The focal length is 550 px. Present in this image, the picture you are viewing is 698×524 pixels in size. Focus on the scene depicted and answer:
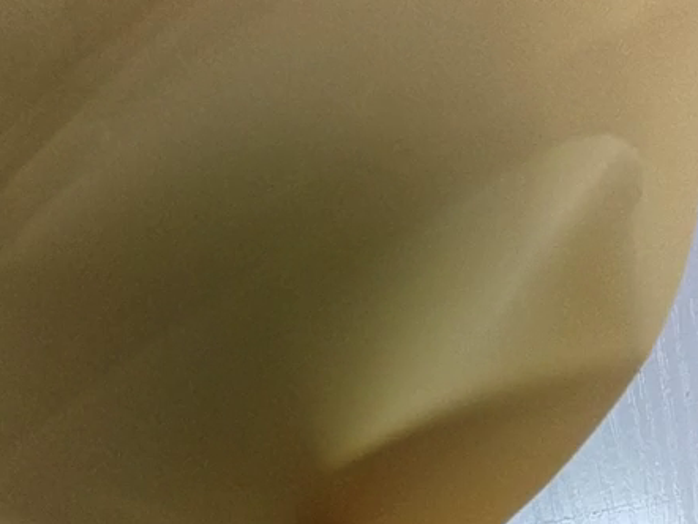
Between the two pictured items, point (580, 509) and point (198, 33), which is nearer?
point (198, 33)

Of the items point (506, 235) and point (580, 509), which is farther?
point (580, 509)

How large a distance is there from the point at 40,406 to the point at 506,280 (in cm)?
9.3

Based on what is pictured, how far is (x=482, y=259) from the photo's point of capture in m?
0.087

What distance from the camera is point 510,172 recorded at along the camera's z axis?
84 mm

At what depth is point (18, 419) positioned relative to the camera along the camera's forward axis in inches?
3.83

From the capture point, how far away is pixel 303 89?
81mm

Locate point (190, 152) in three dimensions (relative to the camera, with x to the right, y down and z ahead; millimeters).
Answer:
(-25, -18, 84)

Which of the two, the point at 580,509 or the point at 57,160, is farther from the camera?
the point at 580,509

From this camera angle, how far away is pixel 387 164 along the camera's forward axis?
83 millimetres

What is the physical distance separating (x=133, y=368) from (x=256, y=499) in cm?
3.3

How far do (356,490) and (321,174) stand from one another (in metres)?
0.056

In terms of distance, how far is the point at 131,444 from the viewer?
94mm

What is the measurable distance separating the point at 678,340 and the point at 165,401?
101mm

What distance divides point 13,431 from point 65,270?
42 mm

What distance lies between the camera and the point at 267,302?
0.088 metres

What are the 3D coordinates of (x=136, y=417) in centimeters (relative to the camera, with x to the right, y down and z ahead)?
(-4.0, 2.9, 9.3)

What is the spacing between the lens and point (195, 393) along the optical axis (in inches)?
3.59

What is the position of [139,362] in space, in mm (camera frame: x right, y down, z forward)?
(-37, 18, 91)

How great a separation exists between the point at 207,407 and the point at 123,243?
0.032 m

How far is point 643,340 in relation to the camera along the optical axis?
3.77 inches
